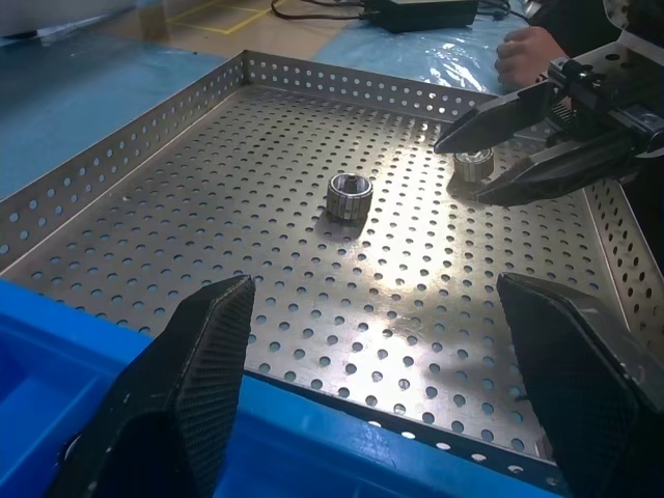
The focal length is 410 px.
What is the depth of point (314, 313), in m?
0.253
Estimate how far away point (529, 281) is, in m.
0.091
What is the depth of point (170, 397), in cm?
6.0
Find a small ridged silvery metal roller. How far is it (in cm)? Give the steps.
Pixel: (349, 191)
Edge pixels: (327, 193), (371, 200)
Size in pixels = √((371 − 327)² + (200 − 193)²) = 45 px
Actual size ≈ 3.4 cm
Distance from the camera = focal length × actual size ÷ size in pixels = 410 × 3.4 ÷ 45 = 31.0 cm
